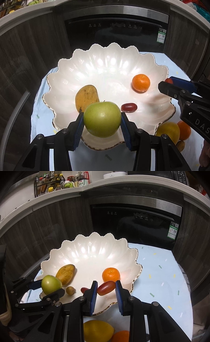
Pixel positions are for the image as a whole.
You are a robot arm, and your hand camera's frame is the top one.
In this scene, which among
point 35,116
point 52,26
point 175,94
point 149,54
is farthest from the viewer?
point 52,26

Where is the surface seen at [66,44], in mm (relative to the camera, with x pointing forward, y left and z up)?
(522, 261, 284)

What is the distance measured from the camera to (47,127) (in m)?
0.151

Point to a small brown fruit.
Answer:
(180,145)

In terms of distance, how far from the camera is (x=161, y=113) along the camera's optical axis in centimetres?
12.3

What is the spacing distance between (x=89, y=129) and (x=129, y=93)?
5.77 inches

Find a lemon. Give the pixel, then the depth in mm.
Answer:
(168, 132), 100 mm

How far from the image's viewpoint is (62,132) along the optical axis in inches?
2.65

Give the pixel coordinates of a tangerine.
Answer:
[141, 83]

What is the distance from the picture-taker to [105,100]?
0.198m

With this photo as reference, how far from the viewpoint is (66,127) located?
0.357 ft

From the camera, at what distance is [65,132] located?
0.068 metres

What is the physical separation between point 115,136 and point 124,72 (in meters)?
0.194

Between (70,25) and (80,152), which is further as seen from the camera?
(70,25)

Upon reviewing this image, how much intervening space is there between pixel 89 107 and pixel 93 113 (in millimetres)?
11

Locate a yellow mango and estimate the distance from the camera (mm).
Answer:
(85, 96), 161 mm

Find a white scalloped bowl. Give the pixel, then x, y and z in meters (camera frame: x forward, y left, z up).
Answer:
(68, 83), at (0.209, 0.090, 0.007)

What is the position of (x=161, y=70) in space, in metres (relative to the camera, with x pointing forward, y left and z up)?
(0.187, -0.142, 0.040)

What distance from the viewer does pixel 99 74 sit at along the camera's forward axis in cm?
25.6

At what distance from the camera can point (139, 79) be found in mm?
192

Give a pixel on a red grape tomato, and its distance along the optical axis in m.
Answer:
(128,107), 0.166 m

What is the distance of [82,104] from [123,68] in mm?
174

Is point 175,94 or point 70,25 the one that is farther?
point 70,25
